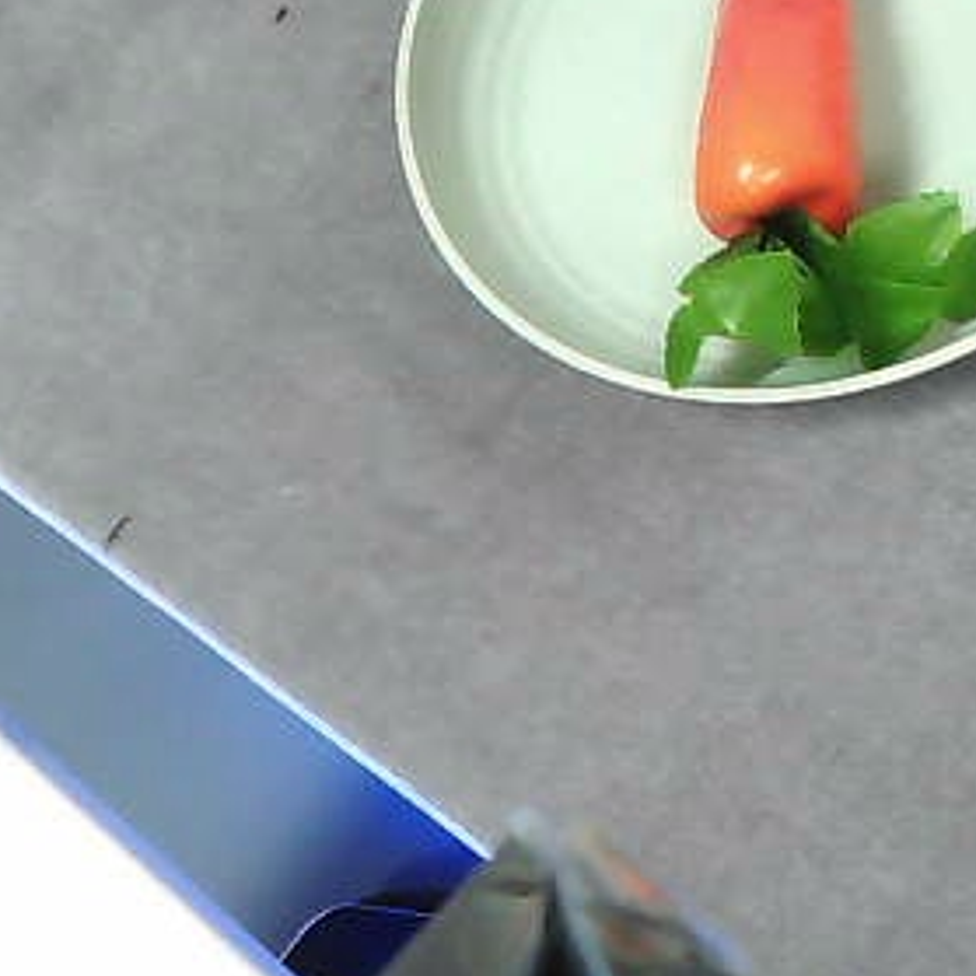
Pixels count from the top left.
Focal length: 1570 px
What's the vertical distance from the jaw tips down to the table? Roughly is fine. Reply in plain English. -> I'd estimate 216 mm.
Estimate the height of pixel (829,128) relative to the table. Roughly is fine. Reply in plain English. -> Its height is 34 mm.
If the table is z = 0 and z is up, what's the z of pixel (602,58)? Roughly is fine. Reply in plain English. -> It's 0 mm up.
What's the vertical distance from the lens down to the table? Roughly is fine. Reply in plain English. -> It's 346 mm up.
